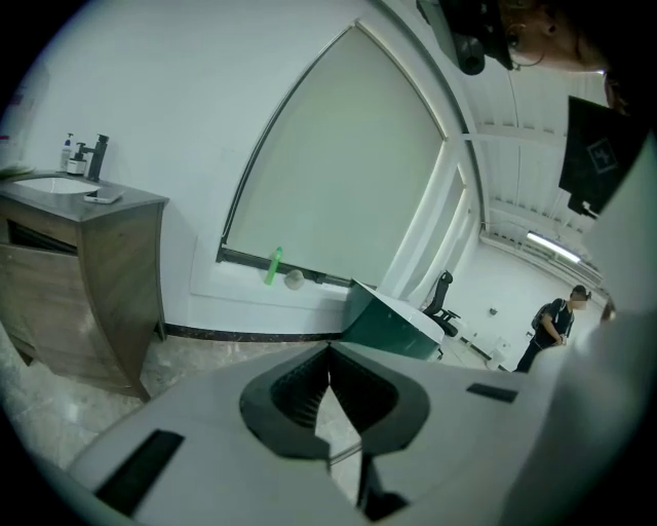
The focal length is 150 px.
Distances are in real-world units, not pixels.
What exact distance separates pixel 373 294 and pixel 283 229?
0.65 metres

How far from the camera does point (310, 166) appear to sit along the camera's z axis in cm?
84.6

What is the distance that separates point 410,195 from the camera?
1378 mm

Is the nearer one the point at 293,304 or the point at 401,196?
the point at 293,304

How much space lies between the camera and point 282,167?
30.70 inches

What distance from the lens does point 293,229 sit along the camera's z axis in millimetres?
958

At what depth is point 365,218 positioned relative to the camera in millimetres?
1208

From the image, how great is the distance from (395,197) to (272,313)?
1.38 meters

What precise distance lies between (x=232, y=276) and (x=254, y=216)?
36.6cm

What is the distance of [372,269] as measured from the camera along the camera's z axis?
1.51 meters

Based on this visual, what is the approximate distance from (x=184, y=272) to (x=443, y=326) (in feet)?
8.98

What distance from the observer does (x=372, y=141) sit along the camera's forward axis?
3.119ft

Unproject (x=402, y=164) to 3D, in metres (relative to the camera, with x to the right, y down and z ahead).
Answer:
(0.667, -0.897, 1.178)

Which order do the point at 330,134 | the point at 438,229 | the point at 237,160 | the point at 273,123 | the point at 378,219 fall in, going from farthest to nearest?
1. the point at 438,229
2. the point at 378,219
3. the point at 330,134
4. the point at 273,123
5. the point at 237,160

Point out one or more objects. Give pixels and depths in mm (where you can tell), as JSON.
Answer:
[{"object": "office chair", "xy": [440, 303], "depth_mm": 2065}, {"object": "person", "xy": [550, 330]}, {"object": "wooden vanity cabinet", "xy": [82, 276]}]

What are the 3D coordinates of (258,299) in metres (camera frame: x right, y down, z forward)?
(-0.407, 0.202, 0.845)

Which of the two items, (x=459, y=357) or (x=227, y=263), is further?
(x=459, y=357)

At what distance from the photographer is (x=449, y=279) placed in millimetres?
2085
